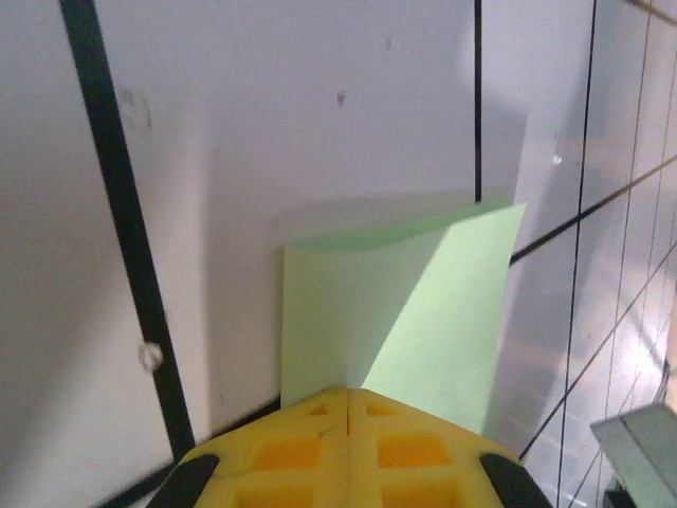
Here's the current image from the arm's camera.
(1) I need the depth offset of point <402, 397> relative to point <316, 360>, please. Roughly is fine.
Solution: 1 inch
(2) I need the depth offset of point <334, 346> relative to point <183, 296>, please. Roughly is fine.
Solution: 1 inch
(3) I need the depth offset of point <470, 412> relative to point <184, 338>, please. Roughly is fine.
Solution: 3 inches
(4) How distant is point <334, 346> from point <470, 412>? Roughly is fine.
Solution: 3 inches
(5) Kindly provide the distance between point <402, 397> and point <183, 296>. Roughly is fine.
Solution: 3 inches
